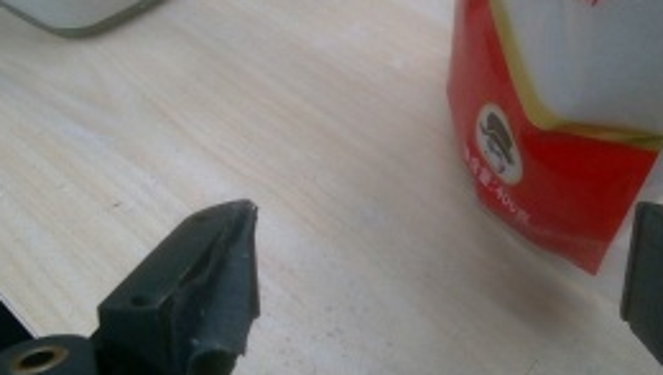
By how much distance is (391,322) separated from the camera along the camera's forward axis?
15.2cm

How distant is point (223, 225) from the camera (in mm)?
83

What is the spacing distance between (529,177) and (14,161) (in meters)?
0.164

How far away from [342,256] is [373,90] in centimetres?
7.7

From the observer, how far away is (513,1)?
0.440 ft

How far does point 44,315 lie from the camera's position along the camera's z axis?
156 millimetres

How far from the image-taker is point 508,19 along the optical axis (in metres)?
0.136

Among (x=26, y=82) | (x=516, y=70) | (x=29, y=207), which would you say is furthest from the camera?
(x=26, y=82)

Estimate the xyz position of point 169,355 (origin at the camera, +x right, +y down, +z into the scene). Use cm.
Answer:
(-1.8, 1.9, 6.3)

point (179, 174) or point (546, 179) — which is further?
point (179, 174)

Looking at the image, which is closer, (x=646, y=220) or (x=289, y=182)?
(x=646, y=220)

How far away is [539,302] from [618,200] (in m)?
0.041

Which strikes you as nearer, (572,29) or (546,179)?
(572,29)

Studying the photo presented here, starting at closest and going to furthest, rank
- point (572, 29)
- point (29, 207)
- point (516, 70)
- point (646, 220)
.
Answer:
1. point (646, 220)
2. point (572, 29)
3. point (516, 70)
4. point (29, 207)

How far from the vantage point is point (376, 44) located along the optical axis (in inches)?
9.17

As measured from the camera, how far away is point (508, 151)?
0.479 ft

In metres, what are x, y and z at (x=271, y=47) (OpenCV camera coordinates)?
(-0.024, -0.057, 0.231)

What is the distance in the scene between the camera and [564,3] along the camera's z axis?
0.113 meters

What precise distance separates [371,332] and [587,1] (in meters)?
0.097

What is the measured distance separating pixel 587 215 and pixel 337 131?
94 mm

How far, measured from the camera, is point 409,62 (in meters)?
0.226

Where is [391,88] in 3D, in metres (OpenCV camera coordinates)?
(0.024, -0.039, 0.216)
